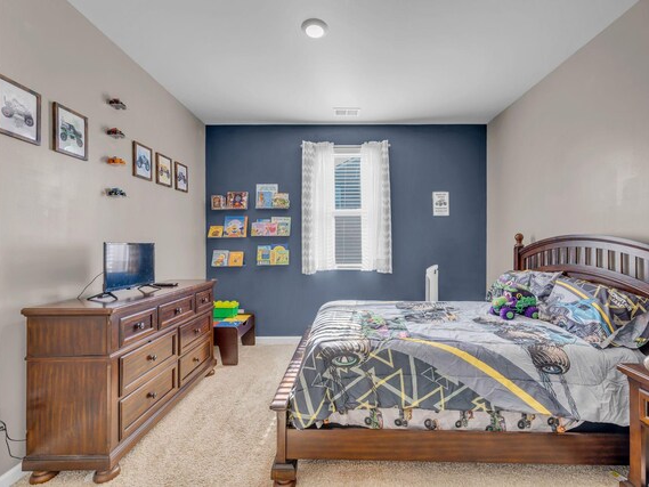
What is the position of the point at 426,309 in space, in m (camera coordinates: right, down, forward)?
(0.85, 0.55, 2.81)

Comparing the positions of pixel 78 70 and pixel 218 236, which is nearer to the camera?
pixel 78 70

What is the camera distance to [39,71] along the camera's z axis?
6.59ft

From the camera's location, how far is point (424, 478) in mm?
1798

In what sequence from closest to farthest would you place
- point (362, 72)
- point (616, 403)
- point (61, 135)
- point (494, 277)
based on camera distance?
point (616, 403) < point (61, 135) < point (362, 72) < point (494, 277)

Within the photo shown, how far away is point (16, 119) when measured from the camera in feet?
6.09

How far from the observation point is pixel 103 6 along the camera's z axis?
7.28ft

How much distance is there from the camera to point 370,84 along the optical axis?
3.15 m

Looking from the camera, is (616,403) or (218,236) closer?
(616,403)

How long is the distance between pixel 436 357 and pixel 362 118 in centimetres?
300

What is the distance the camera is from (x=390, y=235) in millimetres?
4118

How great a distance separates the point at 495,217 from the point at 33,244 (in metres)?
4.16

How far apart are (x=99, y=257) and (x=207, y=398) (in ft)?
4.45

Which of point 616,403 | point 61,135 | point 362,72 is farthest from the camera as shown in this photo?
point 362,72

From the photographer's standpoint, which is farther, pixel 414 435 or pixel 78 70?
pixel 78 70

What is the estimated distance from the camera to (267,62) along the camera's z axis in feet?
9.21

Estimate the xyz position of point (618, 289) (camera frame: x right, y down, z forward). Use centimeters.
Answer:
(185, 29, 205)

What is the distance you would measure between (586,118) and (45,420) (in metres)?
3.99

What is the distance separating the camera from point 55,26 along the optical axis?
6.95 ft

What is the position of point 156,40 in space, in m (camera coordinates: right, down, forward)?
(-1.23, -1.50, 2.57)

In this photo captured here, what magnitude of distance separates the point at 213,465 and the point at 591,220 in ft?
9.96

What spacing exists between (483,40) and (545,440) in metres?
2.63

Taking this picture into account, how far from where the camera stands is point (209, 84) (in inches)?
128
